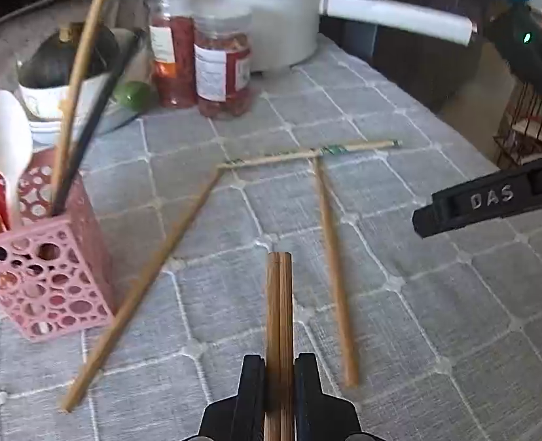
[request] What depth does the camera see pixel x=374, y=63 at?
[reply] 673 millimeters.
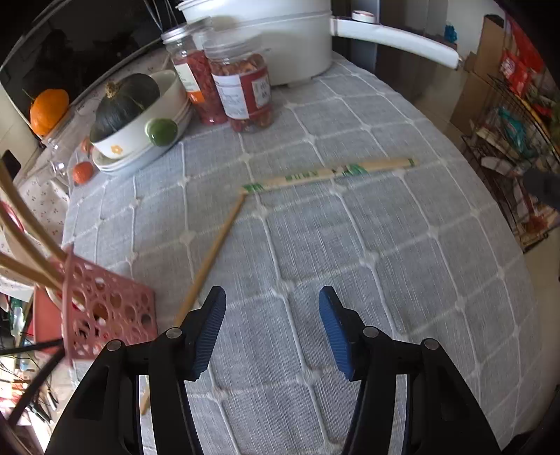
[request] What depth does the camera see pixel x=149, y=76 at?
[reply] 207 millimeters.
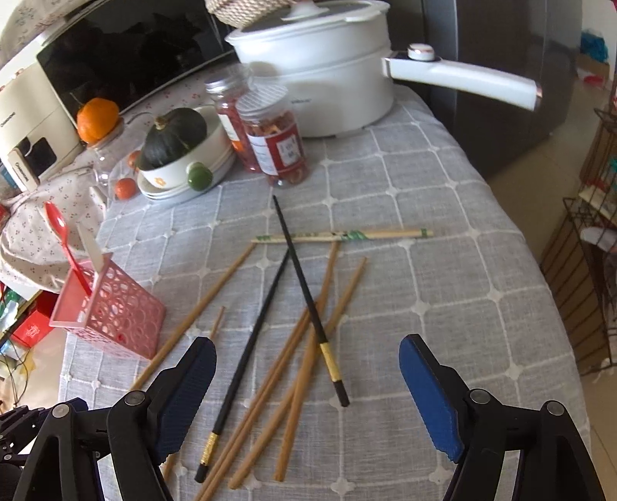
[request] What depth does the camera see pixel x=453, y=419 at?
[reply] 63 millimeters.
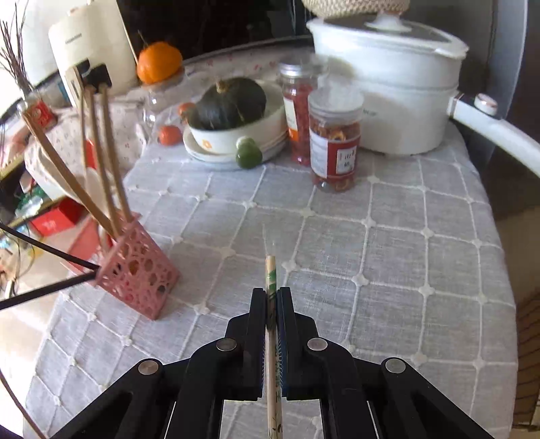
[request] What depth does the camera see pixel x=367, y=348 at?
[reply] 195 millimeters.
